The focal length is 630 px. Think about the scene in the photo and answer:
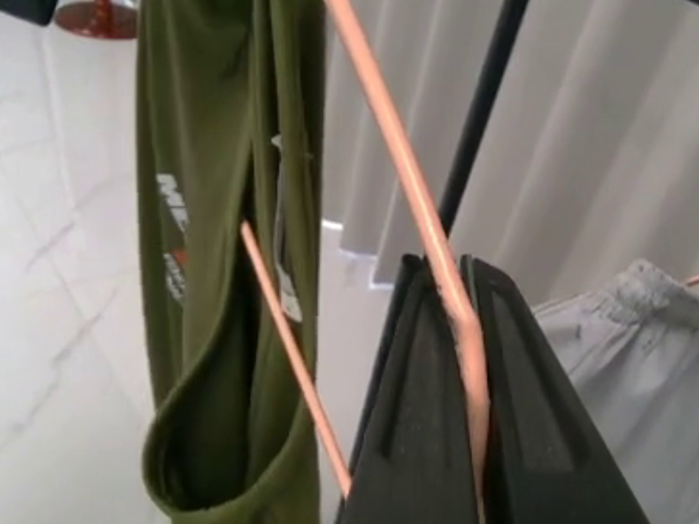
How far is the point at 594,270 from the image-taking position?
1.269m

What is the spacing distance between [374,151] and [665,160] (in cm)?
79.8

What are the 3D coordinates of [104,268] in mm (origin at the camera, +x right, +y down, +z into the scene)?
(-658, 21, 1759)

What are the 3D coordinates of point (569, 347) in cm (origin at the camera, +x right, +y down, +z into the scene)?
(13.4, 5.2, 37.0)

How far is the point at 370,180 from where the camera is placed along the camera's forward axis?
1.755m

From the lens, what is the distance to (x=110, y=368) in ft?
4.904

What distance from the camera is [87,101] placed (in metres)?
2.444

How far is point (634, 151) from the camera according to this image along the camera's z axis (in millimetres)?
1118

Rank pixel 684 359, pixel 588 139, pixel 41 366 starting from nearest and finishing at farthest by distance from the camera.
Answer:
pixel 684 359, pixel 588 139, pixel 41 366

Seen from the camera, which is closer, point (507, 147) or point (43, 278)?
point (507, 147)

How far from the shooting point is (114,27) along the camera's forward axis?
111.53 inches

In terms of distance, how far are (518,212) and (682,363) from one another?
96.5 cm

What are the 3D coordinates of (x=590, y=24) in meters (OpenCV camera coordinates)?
(0.426, -0.420, 1.091)

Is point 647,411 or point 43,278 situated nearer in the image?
point 647,411

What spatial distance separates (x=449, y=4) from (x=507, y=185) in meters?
0.402

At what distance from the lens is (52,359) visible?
1487mm

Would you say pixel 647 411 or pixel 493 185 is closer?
pixel 647 411

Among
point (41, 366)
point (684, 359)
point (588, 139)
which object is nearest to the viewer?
point (684, 359)

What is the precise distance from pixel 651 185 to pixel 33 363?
4.489ft

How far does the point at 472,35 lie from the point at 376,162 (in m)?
0.477

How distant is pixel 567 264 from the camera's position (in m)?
1.335

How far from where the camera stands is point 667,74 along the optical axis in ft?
3.368

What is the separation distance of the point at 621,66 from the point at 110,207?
150.4 cm
